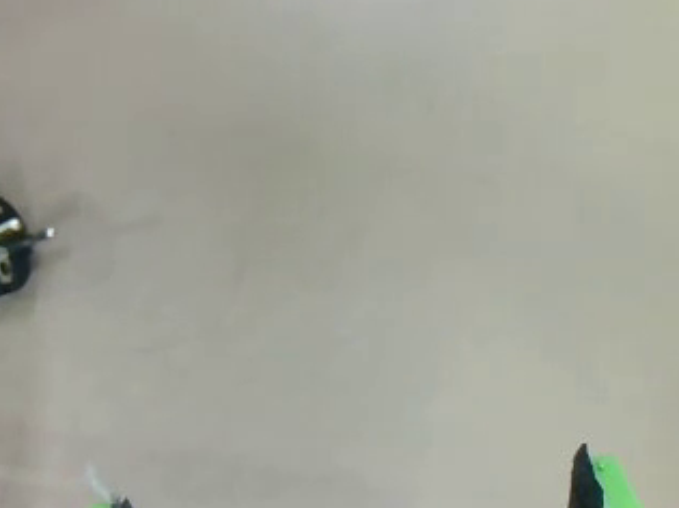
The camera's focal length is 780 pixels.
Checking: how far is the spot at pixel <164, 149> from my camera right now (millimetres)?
Around 295 mm.

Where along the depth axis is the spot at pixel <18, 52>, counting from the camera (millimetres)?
301 mm.

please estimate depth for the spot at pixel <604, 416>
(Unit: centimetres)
Approximately 28.3 cm.

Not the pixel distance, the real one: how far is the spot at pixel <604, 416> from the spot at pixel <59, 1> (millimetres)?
My estimate is 277 mm.

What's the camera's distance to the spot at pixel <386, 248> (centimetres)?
The camera is 29.1 cm from the spot at pixel <386, 248>.

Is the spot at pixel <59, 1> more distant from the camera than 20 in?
no

